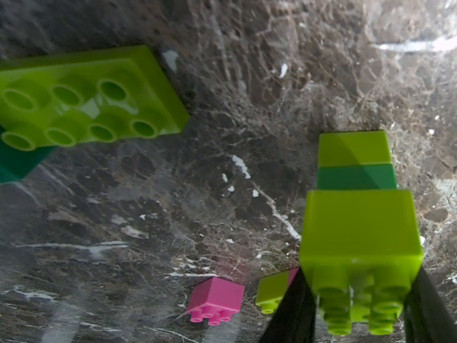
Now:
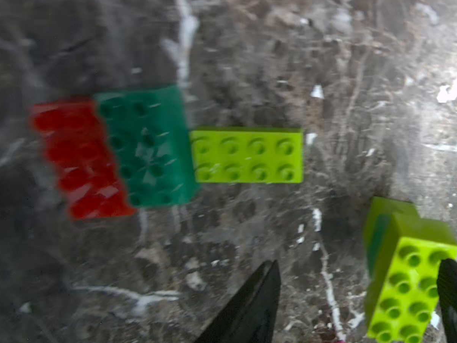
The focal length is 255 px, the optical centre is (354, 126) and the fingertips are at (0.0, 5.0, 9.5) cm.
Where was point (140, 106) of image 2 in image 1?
out of view
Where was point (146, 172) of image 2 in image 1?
out of view
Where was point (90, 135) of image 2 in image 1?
out of view
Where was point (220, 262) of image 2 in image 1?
[148, 215]
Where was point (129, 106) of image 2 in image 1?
out of view
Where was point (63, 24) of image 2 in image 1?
out of view
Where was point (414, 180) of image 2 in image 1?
[369, 104]
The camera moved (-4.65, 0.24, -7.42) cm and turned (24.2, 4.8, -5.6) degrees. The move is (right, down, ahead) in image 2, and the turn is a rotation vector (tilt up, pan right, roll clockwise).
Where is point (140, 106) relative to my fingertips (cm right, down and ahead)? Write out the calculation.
In image 1: out of view, so can't triangulate
Estimated depth ~ 13.2 cm
Right of the camera = (x - centre x) * depth / focal length = (140 - 354) * 13.2 / 255 = -11.1 cm
Down from the camera = (y - centre y) * depth / focal length = (106 - 126) * 13.2 / 255 = -1.0 cm
From the fingertips = (right, down, depth) - fingertips = (-11.1, -1.0, 13.2) - (0.0, 5.0, 9.5) = (-11.1, -6.0, 3.7) cm
Is that point where the fingertips would close? no
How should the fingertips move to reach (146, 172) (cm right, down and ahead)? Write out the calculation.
In image 1: out of view, so can't triangulate
Estimated depth ~ 14.1 cm
Right of the camera = (x - centre x) * depth / focal length = (146 - 354) * 14.1 / 255 = -11.5 cm
Down from the camera = (y - centre y) * depth / focal length = (172 - 126) * 14.1 / 255 = 2.5 cm
From the fingertips = (right, down, depth) - fingertips = (-11.5, 2.5, 14.1) - (0.0, 5.0, 9.5) = (-11.5, -2.5, 4.6) cm
Is that point where the fingertips would close? no
